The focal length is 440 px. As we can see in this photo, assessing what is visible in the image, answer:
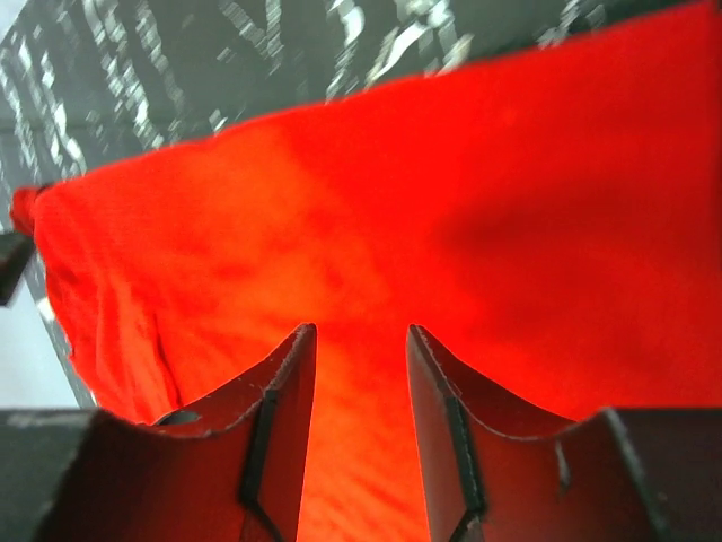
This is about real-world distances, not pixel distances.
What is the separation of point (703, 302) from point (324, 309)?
15.2 centimetres

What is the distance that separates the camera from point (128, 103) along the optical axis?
28.2cm

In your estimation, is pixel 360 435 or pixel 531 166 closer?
pixel 531 166

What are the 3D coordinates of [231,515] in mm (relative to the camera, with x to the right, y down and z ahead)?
(-19, 34, 63)

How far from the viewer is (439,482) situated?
0.290 feet

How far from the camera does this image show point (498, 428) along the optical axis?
0.06m

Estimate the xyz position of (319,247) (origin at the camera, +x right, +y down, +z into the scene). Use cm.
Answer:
(-2.1, -1.3, 20.8)

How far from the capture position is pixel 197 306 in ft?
1.00

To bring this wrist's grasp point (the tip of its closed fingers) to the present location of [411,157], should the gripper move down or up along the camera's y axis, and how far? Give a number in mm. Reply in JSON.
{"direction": "up", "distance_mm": 62}

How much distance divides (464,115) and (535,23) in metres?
0.03

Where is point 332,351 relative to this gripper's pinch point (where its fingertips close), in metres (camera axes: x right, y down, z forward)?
(-0.015, 0.020, 0.078)

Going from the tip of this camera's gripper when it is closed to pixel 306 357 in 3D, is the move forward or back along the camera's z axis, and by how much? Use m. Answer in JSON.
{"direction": "back", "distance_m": 0.028}

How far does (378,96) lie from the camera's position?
15.8 centimetres

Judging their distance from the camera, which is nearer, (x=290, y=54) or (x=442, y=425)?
(x=442, y=425)

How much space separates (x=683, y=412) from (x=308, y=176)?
0.585 ft

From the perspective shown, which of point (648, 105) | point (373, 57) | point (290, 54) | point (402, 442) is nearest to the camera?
point (648, 105)

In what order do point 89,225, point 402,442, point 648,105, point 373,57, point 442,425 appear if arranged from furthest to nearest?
point 89,225, point 402,442, point 373,57, point 648,105, point 442,425

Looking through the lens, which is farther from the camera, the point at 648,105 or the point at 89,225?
the point at 89,225

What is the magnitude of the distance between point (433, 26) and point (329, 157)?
6.4cm

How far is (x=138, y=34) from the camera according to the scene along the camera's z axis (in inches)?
9.81

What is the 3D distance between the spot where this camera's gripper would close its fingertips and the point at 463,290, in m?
0.04

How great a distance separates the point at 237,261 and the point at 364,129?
127 millimetres

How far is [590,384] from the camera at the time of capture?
14.4cm

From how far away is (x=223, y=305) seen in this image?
0.28 meters

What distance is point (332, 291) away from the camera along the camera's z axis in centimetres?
21.3

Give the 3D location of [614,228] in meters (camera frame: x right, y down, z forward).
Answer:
(0.070, -0.013, 0.124)

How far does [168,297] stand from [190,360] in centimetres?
5.5
